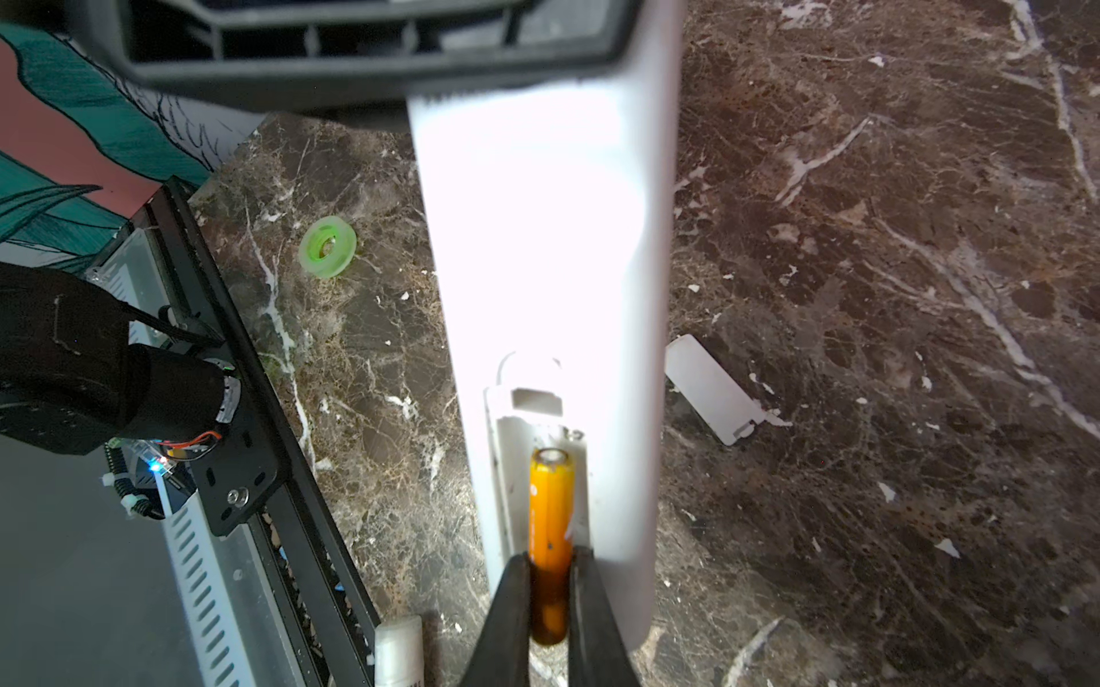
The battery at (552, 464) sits 8 cm from the camera.
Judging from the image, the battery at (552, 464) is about 4 cm long.
